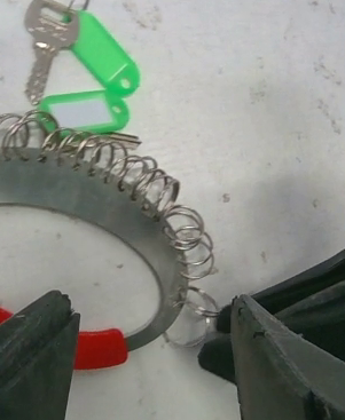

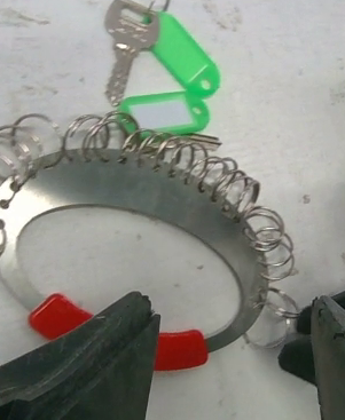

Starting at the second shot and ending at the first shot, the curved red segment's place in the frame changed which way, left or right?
Left.
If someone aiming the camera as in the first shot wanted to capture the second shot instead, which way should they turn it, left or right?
Left.
